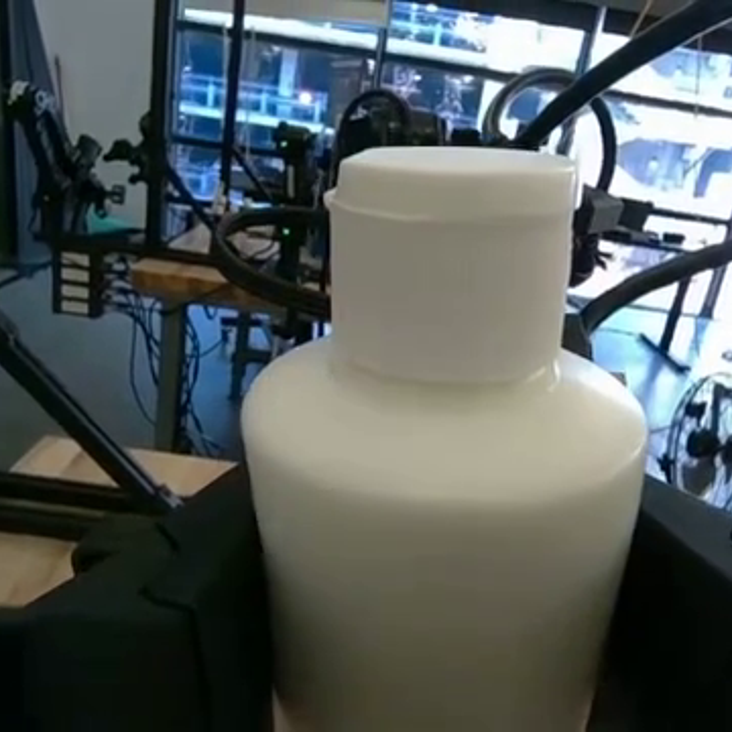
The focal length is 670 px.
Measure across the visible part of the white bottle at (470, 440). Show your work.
True size ≈ 4.4 cm
Opposite edges: (245, 440), (645, 440)
Size in pixels = 645 − 245 = 400 px
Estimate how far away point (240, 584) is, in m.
0.07
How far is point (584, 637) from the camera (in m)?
0.07
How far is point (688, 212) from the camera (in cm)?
471.7
